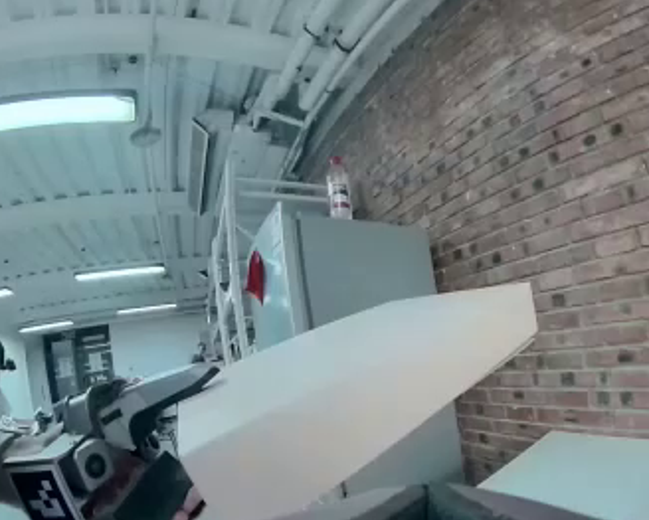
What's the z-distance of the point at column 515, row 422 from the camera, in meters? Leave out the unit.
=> 0.746
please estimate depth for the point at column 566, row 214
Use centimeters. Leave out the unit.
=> 67.0
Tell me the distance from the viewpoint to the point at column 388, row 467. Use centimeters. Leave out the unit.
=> 75.6
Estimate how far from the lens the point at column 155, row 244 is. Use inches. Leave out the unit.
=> 168.3
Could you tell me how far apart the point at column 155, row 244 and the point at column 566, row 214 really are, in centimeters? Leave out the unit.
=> 468.4
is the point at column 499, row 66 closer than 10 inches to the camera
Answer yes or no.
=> No
